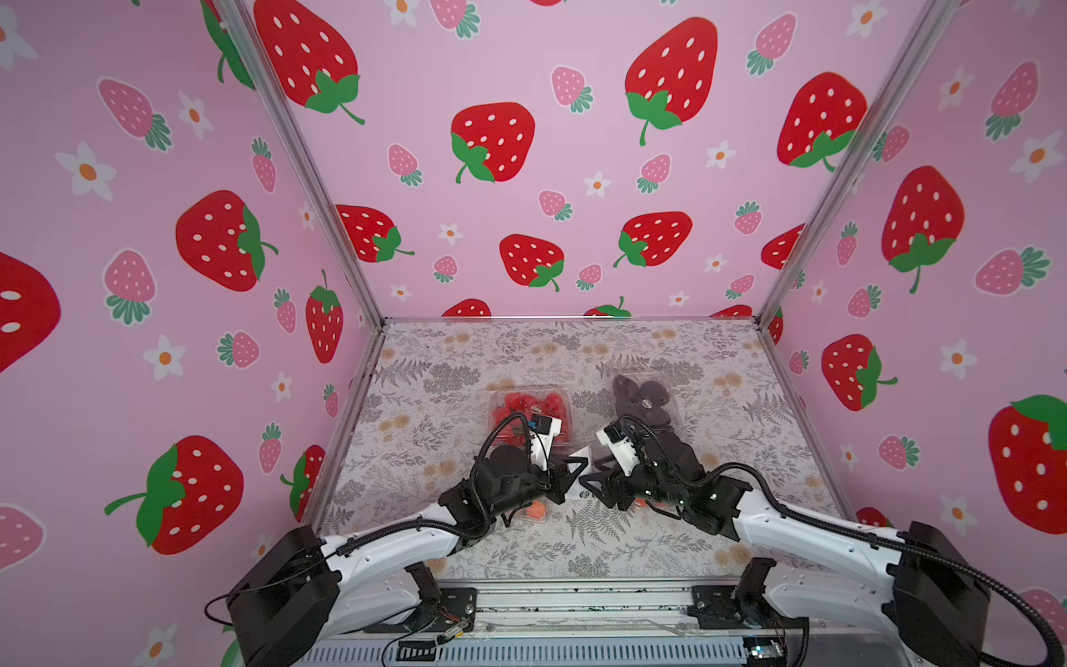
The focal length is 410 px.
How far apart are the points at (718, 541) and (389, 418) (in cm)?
80.7
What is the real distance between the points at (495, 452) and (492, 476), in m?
0.040
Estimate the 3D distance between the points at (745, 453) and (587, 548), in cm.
44.2
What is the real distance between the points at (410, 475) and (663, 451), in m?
0.611
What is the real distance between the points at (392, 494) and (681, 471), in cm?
63.6
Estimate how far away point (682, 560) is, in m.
0.815
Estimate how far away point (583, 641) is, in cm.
73.1
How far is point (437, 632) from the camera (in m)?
0.728
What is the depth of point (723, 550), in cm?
82.5
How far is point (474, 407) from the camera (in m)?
1.047
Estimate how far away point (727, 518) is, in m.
0.570
